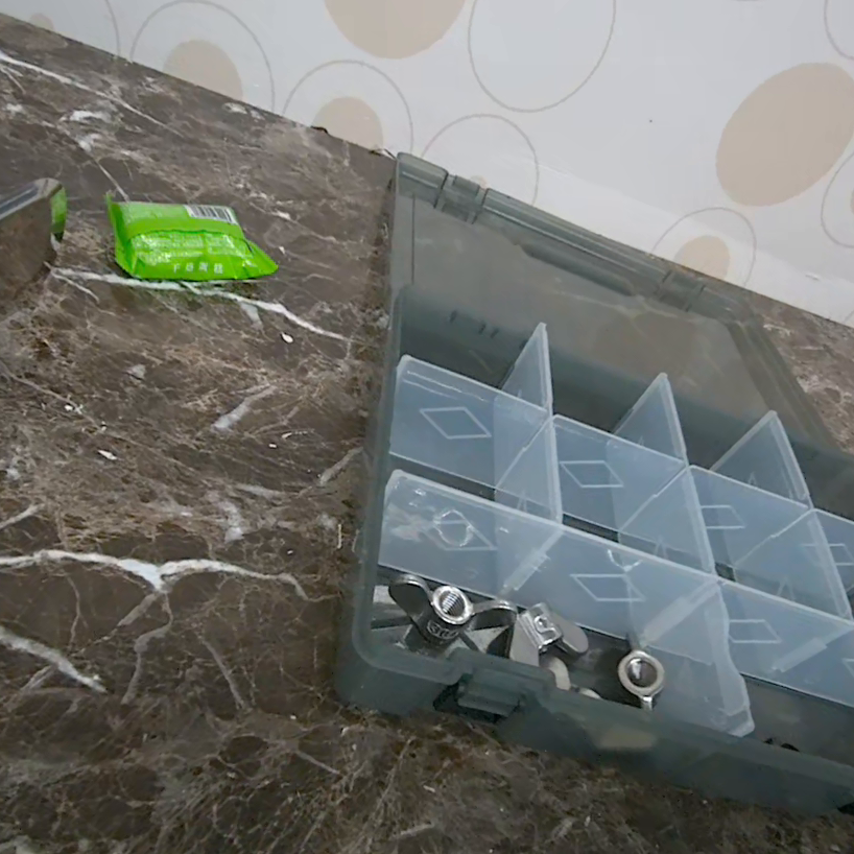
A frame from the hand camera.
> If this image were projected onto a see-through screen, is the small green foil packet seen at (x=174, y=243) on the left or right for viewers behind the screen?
right
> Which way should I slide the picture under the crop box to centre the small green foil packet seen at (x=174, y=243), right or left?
right
